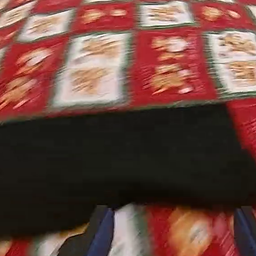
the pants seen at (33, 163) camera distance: 24.2 centimetres
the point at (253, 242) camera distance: 8.5 centimetres
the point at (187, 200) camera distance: 20.2 centimetres
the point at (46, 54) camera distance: 36.7 centimetres
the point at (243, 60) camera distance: 33.0 centimetres
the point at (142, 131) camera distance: 26.0 centimetres
